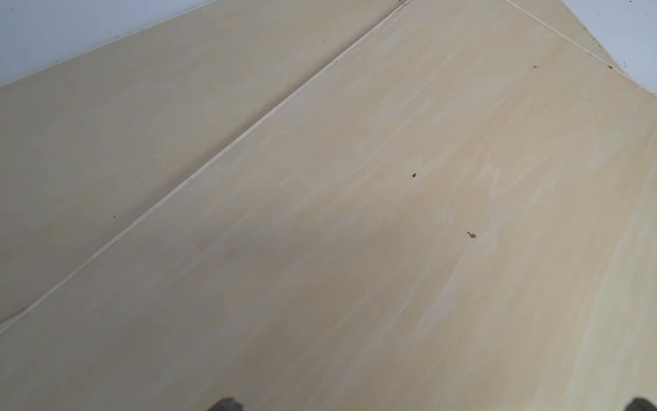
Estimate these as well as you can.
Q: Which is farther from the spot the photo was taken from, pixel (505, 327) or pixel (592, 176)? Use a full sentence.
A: Checking pixel (505, 327) against pixel (592, 176), the farther from the camera turns out to be pixel (592, 176).
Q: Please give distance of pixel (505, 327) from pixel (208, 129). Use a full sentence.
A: The 3D distance between pixel (505, 327) and pixel (208, 129) comes to 8.5 inches.
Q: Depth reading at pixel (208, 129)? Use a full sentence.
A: Measured from the camera, pixel (208, 129) is 10.3 inches away.
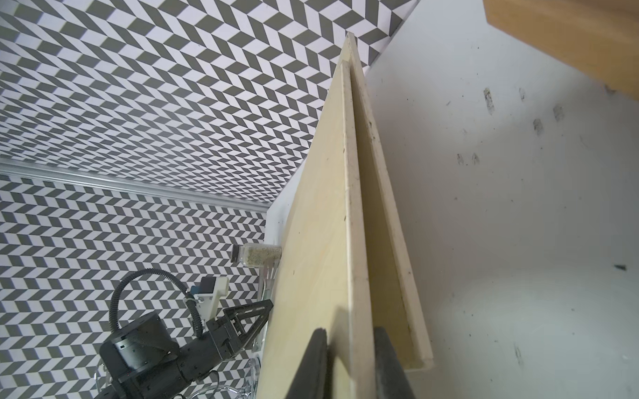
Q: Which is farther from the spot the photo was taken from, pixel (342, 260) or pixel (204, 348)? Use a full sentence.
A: Checking pixel (342, 260) against pixel (204, 348), the farther from the camera turns out to be pixel (204, 348).
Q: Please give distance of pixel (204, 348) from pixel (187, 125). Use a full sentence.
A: The 3D distance between pixel (204, 348) and pixel (187, 125) comes to 16.5 inches.
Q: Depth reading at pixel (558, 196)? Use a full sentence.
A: Measured from the camera, pixel (558, 196) is 4.9 inches away.
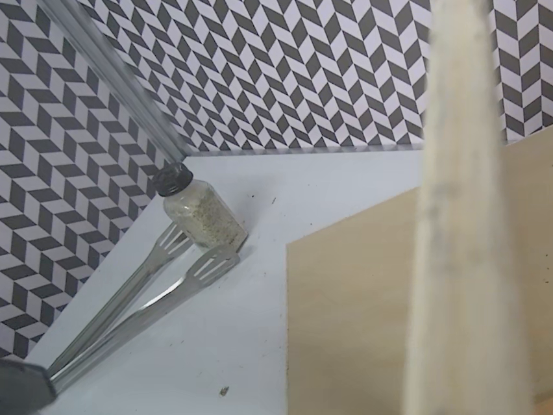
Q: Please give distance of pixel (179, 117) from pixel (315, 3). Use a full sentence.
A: The 3D distance between pixel (179, 117) and pixel (315, 3) comes to 13.6 inches.
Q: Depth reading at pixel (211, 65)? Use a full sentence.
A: Measured from the camera, pixel (211, 65) is 29.6 inches away.
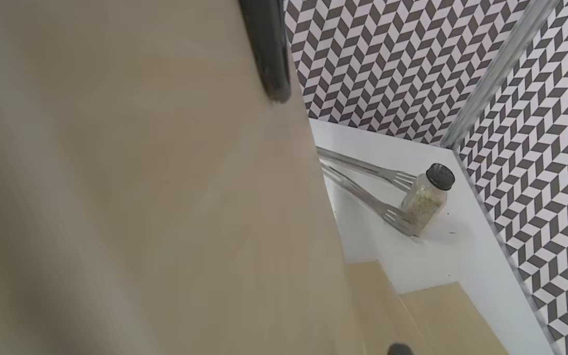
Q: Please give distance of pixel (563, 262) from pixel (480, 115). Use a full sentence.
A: The 3D distance between pixel (563, 262) and pixel (480, 115) comes to 13.3 inches.
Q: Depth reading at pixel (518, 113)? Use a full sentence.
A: Measured from the camera, pixel (518, 113) is 25.3 inches away.
